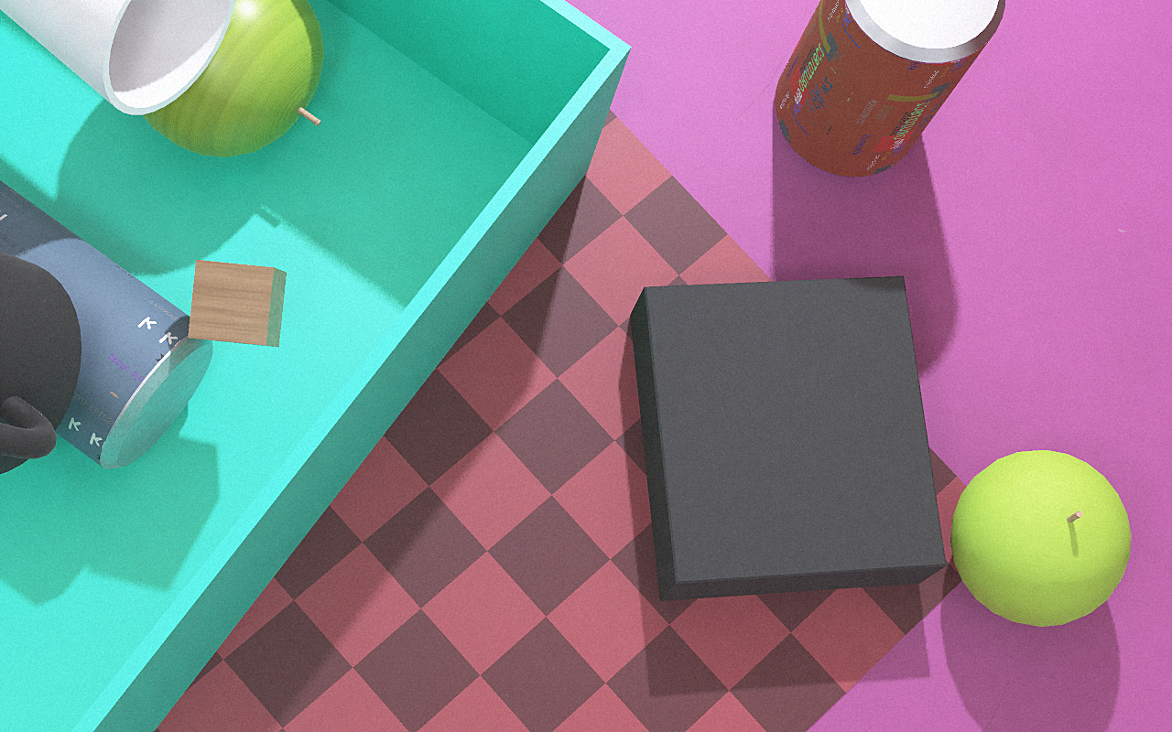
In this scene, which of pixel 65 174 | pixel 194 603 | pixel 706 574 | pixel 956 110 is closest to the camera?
pixel 194 603

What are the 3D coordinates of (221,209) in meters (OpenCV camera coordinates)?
(-0.152, -0.065, 0.823)

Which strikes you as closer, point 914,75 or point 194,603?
point 194,603

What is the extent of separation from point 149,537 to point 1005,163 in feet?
1.334

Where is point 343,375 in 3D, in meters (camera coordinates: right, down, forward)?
(-0.099, 0.004, 0.809)

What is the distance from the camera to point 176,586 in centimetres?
77.4

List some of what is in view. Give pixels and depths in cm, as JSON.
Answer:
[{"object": "cube", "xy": [237, 303], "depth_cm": 72.6}, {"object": "box", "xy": [784, 437], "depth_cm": 79.0}]

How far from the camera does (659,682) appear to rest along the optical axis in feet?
2.599

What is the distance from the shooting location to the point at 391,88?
85.0cm

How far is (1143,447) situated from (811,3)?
0.808 feet

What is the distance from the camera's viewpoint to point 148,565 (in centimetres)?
77.5

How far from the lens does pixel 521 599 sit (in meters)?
0.794

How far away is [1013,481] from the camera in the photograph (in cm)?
77.8

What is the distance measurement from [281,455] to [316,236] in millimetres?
95

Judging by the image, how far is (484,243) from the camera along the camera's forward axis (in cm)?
72.6

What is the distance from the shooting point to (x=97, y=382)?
2.394 feet

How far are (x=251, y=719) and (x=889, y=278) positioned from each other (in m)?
0.312

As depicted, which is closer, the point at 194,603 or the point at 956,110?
the point at 194,603
